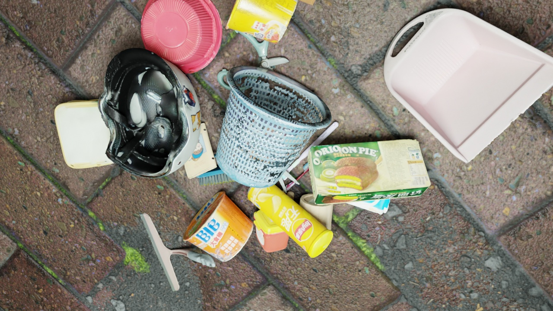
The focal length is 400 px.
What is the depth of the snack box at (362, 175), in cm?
84.6
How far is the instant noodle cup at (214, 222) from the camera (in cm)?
96.3
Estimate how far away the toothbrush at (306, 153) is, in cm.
93.0
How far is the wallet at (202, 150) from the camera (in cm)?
94.9
